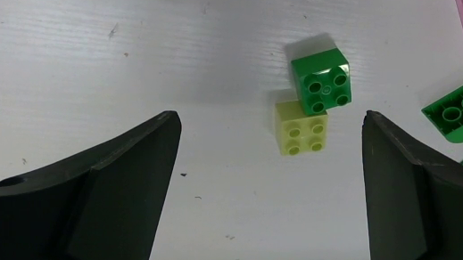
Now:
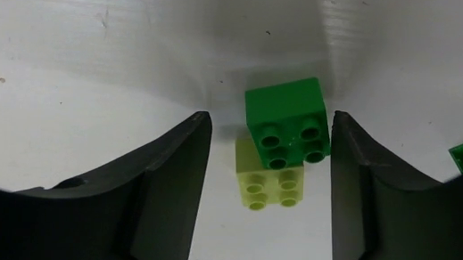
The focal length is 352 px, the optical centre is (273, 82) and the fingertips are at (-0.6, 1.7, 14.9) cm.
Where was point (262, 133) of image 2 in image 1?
[310, 81]
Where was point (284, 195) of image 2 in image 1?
[313, 140]
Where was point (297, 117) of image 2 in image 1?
[329, 69]
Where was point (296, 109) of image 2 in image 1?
[327, 65]
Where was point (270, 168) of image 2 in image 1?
[308, 115]
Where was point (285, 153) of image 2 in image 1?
[323, 99]
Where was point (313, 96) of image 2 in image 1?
[337, 58]
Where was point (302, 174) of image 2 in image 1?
[327, 120]
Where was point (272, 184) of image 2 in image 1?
[306, 130]
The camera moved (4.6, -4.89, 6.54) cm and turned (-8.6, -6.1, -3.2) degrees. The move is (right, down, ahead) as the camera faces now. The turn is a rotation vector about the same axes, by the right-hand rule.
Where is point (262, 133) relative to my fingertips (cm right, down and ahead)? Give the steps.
In image 1: (310, 81)
Lens distortion: small
Corrected for the turn = (310, 81) rotated by (8.6, 6.1, 3.2) degrees = (351, 30)
Disparity in y = 30 - 133 = -103 px
Pixels from centre = 30 - 82 = -52 px
Depth = (focal length · move down - pixels from centre · move ahead) / disparity = (352 · (-4.89) - (-52) · 6.54) / (-103) = (-1721.28 - (-340.08)) / (-103) = -1381.2 / (-103) = 13.4 cm
Right of the camera = (x - centre x) · depth / focal length = (262 - 273) · 13.4 / 352 = -0.4 cm
Down from the camera = (y - centre y) · depth / focal length = (133 - 82) · 13.4 / 352 = 1.9 cm
Offset = (right, down, depth) - fingertips = (-0.4, 1.9, 13.4) - (-0.6, 1.7, 14.9) = (0.2, 0.2, -1.5) cm
Is that point where the fingertips would close? maybe
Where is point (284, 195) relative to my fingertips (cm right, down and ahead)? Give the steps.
In image 1: (313, 140)
Lens distortion: small
Corrected for the turn = (313, 140) rotated by (8.6, 6.1, 3.2) degrees = (349, 90)
Disparity in y = 90 - 195 = -105 px
Pixels from centre = 90 - 82 = 8 px
Depth = (focal length · move down - pixels from centre · move ahead) / disparity = (352 · (-4.89) - 8 · 6.54) / (-105) = (-1721.28 - 52.32) / (-105) = -1773.6 / (-105) = 16.9 cm
Right of the camera = (x - centre x) · depth / focal length = (284 - 273) · 16.9 / 352 = 0.5 cm
Down from the camera = (y - centre y) · depth / focal length = (195 - 82) · 16.9 / 352 = 5.4 cm
Offset = (right, down, depth) - fingertips = (0.5, 5.4, 16.9) - (-0.6, 1.7, 14.9) = (1.1, 3.7, 2.0) cm
Is that point where the fingertips would close? no
